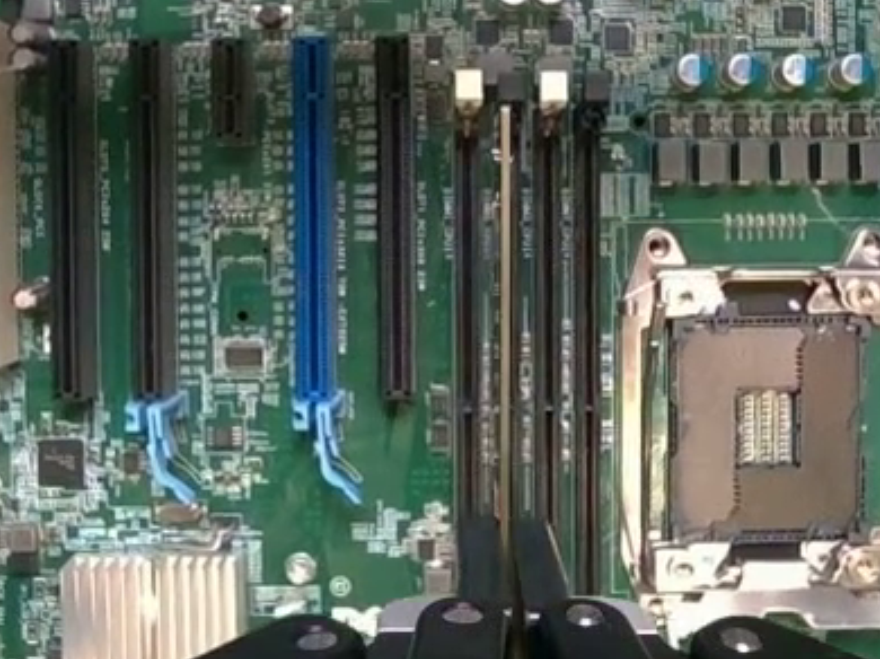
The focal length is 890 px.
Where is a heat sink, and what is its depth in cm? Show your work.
Position in the image: (147, 621)
Opposite edges: (62, 628), (246, 617)
Apparent size = sqrt((246 - 62)^2 + (628 - 617)^2) = 184 px
Real size: about 4.7 cm
Distance = focal length * real size / apparent size = 890 * 4.7 / 184 = 22.7 cm
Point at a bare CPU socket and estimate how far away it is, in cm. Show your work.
Position in the image: (770, 416)
Opposite edges: (765, 541), (768, 322)
Apparent size = sqrt((768 - 765)^2 + (541 - 322)^2) = 219 px
Real size: about 5.7 cm
Distance = focal length * real size / apparent size = 890 * 5.7 / 219 = 23.2 cm
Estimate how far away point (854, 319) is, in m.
0.227
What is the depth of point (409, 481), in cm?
23.0
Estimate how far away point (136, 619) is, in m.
0.222
